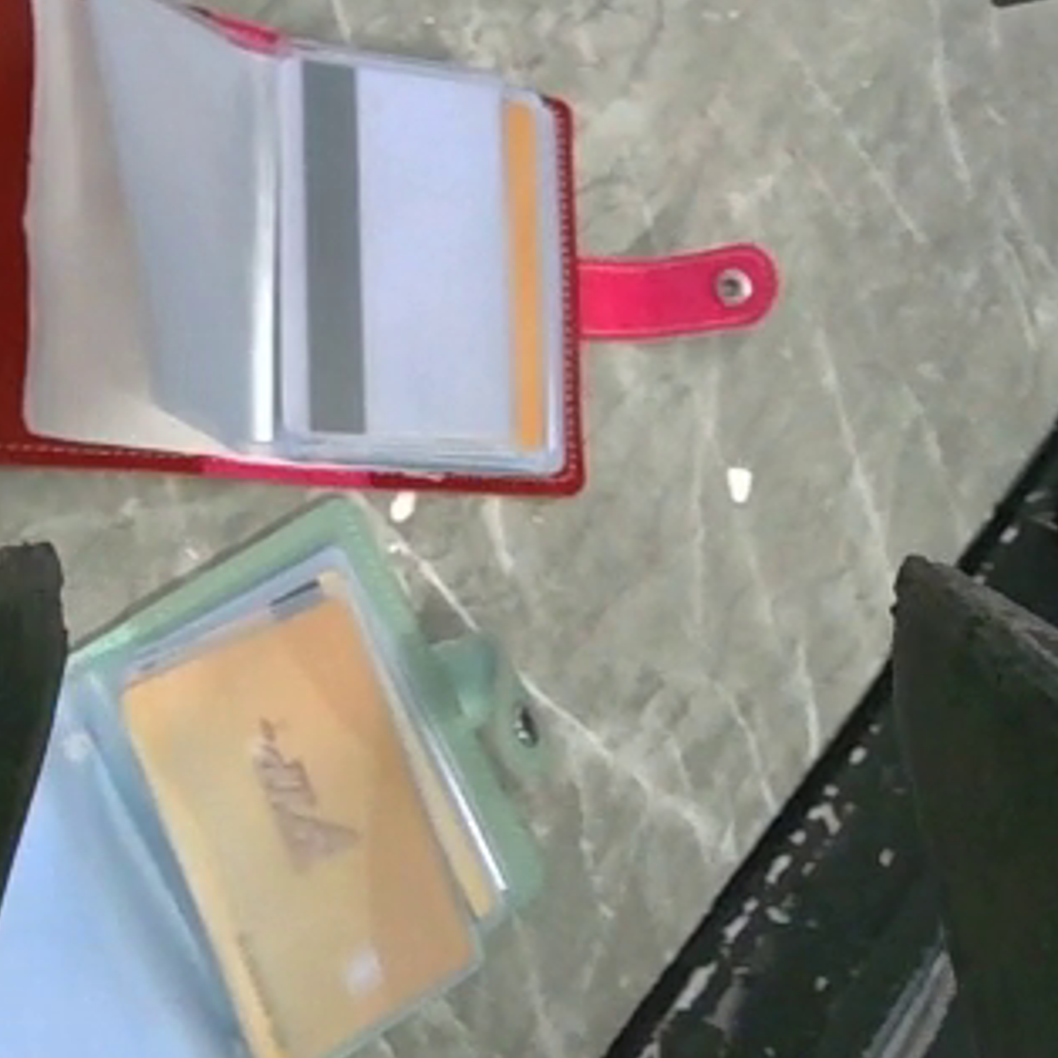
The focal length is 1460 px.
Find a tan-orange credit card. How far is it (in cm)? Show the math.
Location: (264, 722)
Opposite edges: (231, 638), (379, 1018)
Span in pixels = √((379 - 231)² + (1018 - 638)²) = 408 px
Physical span ≈ 8.6 cm
Depth = focal length × physical span / span in pixels = 1460 × 8.6 / 408 = 30.8 cm
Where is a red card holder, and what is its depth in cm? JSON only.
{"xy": [638, 301], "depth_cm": 38.1}
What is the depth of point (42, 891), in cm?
27.4
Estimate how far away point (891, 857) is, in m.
0.412
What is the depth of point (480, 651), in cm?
34.3
